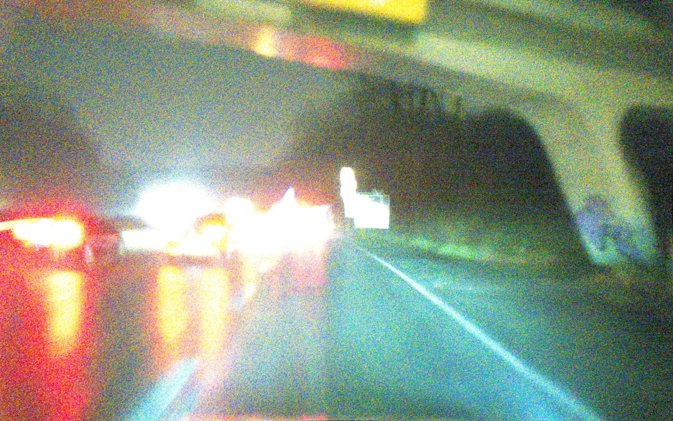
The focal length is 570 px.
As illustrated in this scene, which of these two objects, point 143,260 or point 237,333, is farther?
point 143,260

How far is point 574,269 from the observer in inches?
668

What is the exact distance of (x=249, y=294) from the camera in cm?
1047

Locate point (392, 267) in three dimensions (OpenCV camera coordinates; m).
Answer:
(1.35, 1.54, 15.13)

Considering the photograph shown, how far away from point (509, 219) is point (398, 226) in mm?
14336

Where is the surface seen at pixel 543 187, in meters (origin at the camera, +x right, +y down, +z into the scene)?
(9.25, -0.85, 26.00)

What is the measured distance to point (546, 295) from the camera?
40.1ft

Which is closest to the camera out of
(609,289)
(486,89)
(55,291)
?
(55,291)

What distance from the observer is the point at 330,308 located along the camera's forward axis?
893 centimetres

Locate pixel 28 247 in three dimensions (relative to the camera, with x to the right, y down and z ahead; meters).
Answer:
(-7.20, 0.89, 12.98)

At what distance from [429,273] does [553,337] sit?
6240 mm

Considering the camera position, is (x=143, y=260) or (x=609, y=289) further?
(x=143, y=260)

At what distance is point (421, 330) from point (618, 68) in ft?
42.3

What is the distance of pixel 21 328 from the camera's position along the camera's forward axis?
24.1 feet

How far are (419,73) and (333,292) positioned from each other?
7.38 meters

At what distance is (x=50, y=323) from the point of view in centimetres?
766

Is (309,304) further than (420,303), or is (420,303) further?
(420,303)

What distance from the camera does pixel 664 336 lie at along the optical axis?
800cm

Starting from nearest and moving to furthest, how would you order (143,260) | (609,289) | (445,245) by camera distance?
(609,289) < (143,260) < (445,245)

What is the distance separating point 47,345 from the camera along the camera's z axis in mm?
6424

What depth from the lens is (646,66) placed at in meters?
16.4

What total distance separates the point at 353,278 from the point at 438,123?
32725 mm

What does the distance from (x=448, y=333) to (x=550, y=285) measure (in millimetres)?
7155
